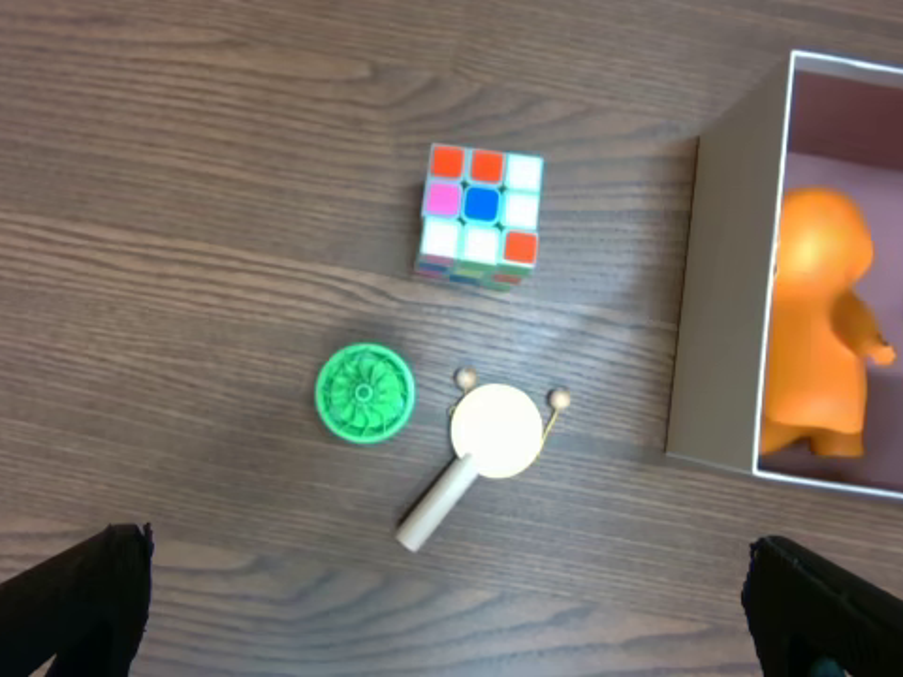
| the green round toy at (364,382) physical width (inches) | 2.0 |
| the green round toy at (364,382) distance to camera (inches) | 12.4 |
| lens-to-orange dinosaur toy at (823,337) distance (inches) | 11.5 |
